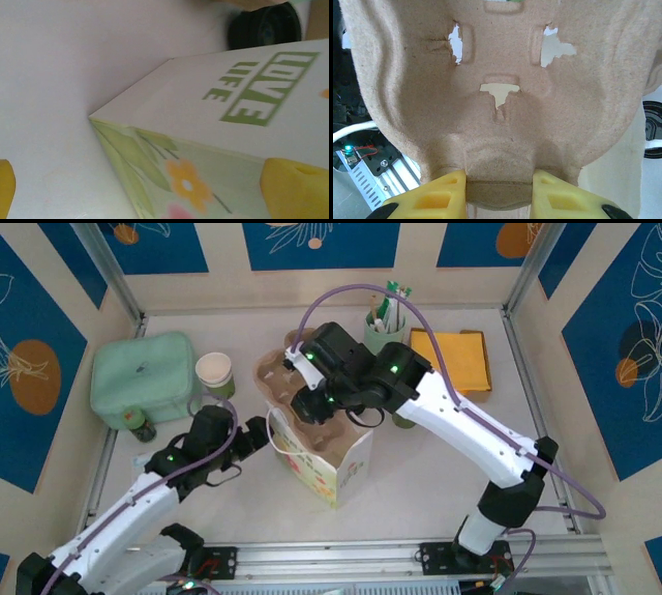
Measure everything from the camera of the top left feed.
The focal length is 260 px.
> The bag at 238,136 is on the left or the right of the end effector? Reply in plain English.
To center on the bag at 238,136, the arm must translate right.
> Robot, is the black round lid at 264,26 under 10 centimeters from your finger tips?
Nope
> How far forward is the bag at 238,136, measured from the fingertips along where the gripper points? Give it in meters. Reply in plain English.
Projected onto the approach axis, the distance from the fingertips to the bag at 238,136 comes to 0.023 meters.
